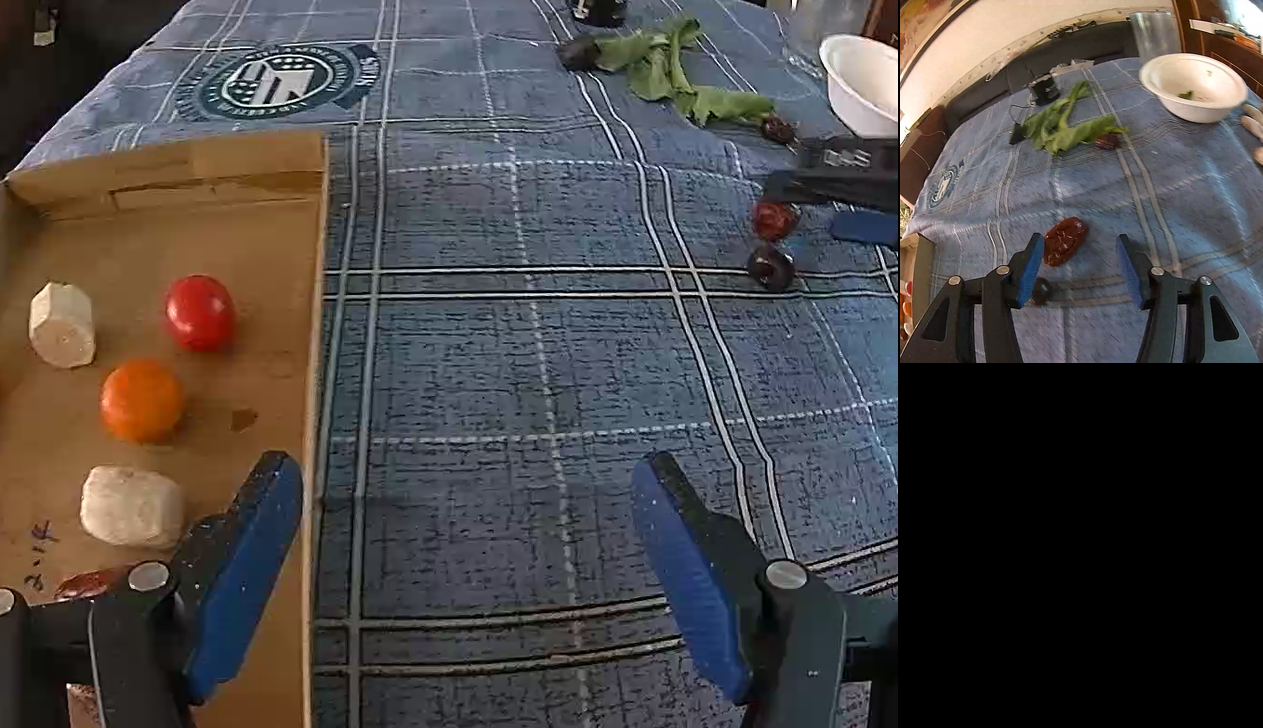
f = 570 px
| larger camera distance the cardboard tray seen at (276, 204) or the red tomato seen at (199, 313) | cardboard tray |
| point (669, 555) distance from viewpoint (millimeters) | 94 |
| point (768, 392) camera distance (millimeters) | 222 |
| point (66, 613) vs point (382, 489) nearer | point (66, 613) |
